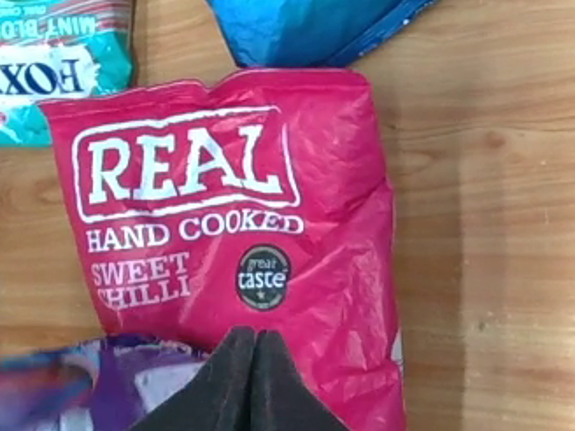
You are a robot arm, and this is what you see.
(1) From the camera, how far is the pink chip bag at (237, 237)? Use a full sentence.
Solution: From where the picture was taken, the pink chip bag at (237, 237) is about 0.32 m away.
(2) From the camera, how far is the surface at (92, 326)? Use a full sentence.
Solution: From where the picture was taken, the surface at (92, 326) is about 0.42 m away.
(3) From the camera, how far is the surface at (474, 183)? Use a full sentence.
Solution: From where the picture was taken, the surface at (474, 183) is about 0.33 m away.
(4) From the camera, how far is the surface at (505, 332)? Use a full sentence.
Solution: From where the picture was taken, the surface at (505, 332) is about 0.32 m away.
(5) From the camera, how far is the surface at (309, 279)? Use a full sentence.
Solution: From where the picture was taken, the surface at (309, 279) is about 0.31 m away.
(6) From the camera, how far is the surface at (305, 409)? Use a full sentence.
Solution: From where the picture was taken, the surface at (305, 409) is about 0.10 m away.
